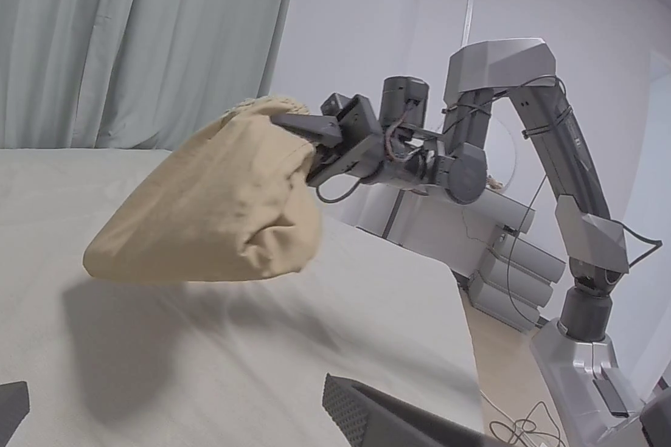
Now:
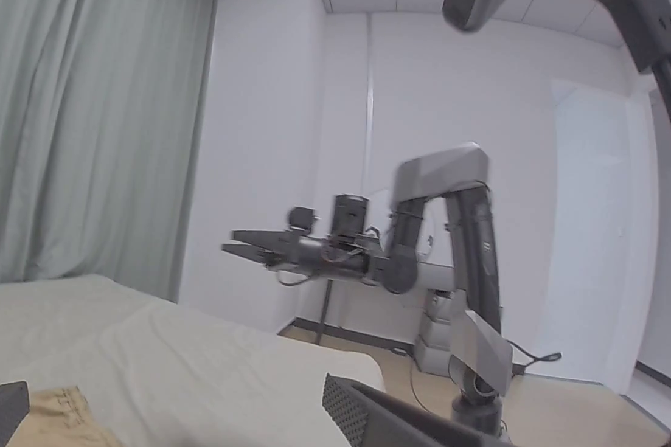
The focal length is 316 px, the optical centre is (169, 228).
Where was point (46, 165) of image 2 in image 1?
[125, 28]
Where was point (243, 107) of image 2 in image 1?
out of view
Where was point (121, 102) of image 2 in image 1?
out of view
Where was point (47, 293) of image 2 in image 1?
[121, 159]
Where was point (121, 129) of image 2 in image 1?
[204, 0]
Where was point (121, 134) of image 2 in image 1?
[205, 4]
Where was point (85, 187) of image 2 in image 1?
[164, 55]
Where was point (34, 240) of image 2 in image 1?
[108, 107]
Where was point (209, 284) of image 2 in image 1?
hidden
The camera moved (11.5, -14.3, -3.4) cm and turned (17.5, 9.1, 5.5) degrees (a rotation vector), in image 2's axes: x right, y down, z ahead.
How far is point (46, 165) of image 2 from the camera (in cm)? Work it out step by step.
In image 1: (125, 28)
Lens distortion: too large to triangulate
Depth ~ 143.6 cm
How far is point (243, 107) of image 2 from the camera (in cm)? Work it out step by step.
In image 1: out of view, so can't triangulate
Depth ~ 223.6 cm
